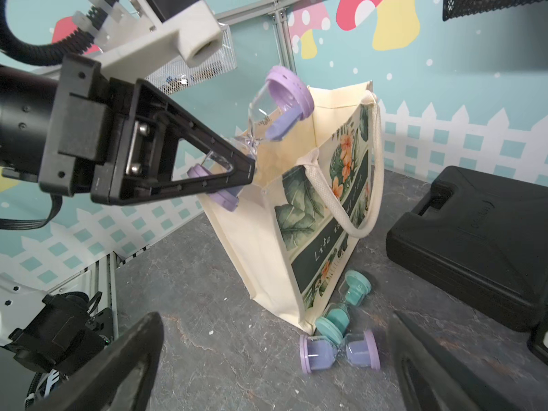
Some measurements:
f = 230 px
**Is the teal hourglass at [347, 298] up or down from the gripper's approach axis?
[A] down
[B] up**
[A]

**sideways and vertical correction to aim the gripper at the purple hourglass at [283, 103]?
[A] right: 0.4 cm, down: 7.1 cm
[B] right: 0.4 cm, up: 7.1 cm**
[B]

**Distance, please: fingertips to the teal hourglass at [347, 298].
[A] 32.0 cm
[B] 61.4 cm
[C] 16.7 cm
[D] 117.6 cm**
[A]

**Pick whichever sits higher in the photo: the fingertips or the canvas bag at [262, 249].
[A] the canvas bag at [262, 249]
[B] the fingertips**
[A]

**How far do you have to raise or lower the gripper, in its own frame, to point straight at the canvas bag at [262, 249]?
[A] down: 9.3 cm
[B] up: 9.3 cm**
[A]

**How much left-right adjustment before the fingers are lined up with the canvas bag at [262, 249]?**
Left: 1.9 cm.

